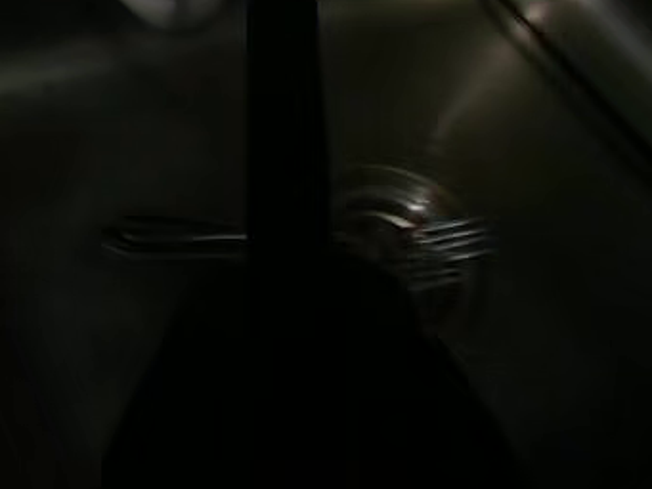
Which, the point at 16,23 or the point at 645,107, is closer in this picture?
the point at 16,23

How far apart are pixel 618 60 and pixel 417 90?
0.13m

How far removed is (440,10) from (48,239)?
284mm

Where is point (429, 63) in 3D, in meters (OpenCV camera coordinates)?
(0.059, -0.107, 0.460)

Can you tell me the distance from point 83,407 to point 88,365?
18mm

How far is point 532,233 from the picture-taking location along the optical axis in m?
0.42

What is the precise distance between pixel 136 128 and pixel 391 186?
135 millimetres

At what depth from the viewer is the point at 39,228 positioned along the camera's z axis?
33.3 cm

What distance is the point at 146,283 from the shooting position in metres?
0.34

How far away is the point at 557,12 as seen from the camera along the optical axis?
49.4 centimetres

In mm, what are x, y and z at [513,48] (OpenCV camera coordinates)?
(113, -121, 486)

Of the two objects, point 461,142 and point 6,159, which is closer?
point 6,159

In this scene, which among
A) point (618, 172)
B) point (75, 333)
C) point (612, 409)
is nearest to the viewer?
point (75, 333)

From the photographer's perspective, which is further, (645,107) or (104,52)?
(645,107)

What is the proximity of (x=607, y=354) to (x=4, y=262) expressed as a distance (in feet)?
0.93

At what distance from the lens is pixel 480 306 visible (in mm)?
392

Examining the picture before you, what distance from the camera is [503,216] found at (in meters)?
0.42

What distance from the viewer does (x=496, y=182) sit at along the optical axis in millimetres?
433

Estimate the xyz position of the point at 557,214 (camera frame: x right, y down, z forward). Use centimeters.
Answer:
(12.2, -1.7, 43.3)

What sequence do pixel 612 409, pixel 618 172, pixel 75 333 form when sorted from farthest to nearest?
1. pixel 618 172
2. pixel 612 409
3. pixel 75 333

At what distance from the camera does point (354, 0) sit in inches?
18.00

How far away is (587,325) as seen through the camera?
40.2 cm

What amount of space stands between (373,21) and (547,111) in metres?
0.12
